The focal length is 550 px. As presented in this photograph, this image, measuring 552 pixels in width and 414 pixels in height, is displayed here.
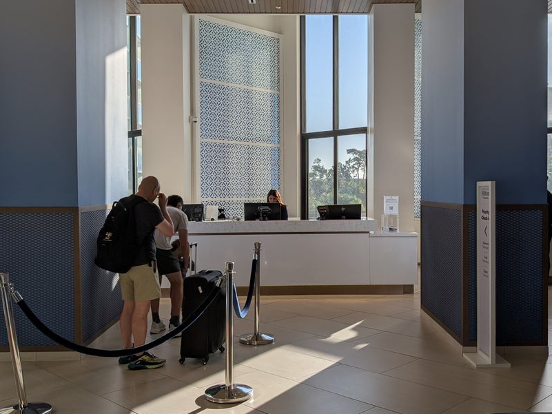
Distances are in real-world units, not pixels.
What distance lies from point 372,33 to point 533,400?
8.13 metres

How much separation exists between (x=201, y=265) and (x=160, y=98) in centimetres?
401

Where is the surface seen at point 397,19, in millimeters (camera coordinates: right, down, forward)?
(2307, -3542, 10397)

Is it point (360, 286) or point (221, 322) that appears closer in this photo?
point (221, 322)

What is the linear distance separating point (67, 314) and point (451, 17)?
4.54 m

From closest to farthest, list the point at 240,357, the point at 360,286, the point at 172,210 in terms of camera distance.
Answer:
1. the point at 240,357
2. the point at 172,210
3. the point at 360,286

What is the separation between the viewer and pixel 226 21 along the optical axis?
1204 cm

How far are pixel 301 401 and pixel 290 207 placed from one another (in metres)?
9.58

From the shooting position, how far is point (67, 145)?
4873mm

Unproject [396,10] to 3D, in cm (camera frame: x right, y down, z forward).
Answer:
(228, -371, 1039)

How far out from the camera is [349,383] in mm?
4193

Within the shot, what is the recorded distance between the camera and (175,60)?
10452 mm

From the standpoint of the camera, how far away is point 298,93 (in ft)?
43.2

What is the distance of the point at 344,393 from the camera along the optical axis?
3.97m

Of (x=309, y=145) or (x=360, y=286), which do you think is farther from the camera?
(x=309, y=145)

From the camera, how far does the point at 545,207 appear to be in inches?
197

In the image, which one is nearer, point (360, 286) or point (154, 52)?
point (360, 286)

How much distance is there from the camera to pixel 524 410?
11.9 feet

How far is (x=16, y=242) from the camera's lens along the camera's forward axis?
4895 mm

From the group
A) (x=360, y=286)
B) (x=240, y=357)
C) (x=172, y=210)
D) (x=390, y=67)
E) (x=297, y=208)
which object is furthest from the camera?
(x=297, y=208)

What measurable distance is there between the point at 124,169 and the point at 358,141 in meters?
7.12

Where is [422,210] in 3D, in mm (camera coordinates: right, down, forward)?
(1787, 42, 6706)

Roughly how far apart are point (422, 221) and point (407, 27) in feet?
17.4
